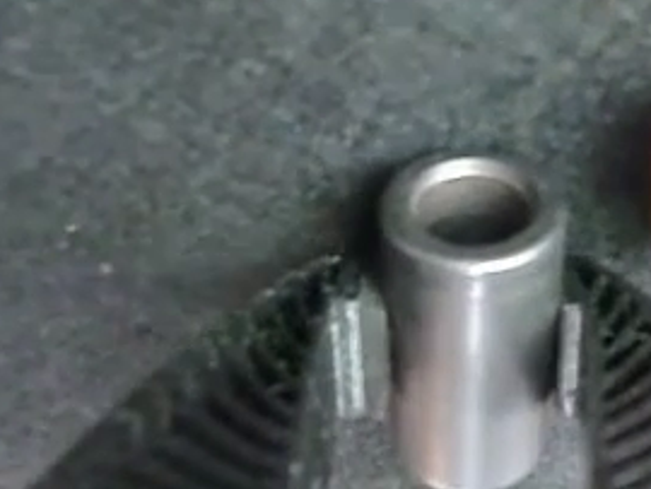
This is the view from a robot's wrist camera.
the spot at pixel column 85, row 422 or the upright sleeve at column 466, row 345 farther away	the spot at pixel column 85, row 422
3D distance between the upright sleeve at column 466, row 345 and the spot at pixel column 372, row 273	0.022 m
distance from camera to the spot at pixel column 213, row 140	0.123 m
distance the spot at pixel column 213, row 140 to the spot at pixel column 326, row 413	0.032 m
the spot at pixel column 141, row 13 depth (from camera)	0.113 m
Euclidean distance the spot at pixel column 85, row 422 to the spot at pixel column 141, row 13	0.067 m
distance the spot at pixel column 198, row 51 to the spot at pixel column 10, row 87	0.022 m
